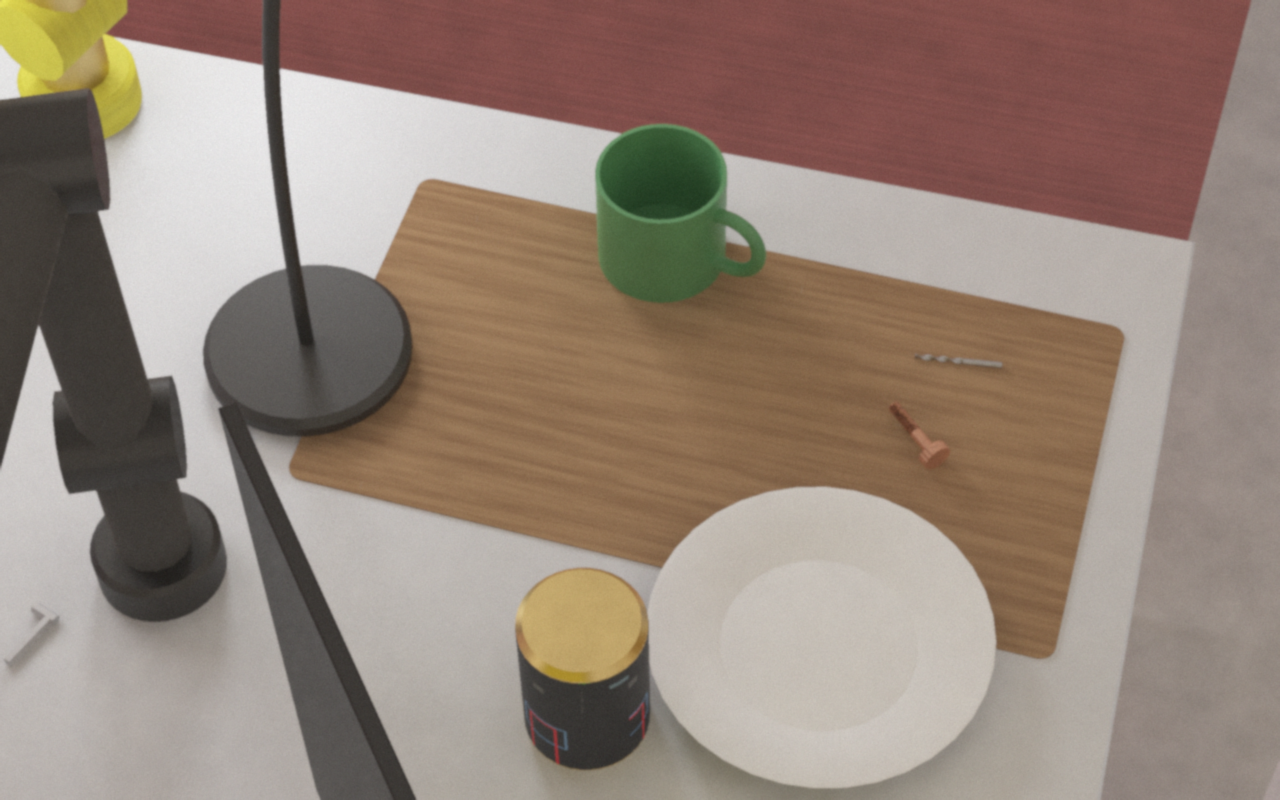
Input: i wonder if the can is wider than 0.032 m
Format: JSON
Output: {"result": true}
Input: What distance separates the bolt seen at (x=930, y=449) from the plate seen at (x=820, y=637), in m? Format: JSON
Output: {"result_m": 0.15}
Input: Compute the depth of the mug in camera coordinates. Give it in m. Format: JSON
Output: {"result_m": 1.64}
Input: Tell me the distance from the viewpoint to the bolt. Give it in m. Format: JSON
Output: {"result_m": 1.51}
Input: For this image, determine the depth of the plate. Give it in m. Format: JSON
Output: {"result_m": 1.45}
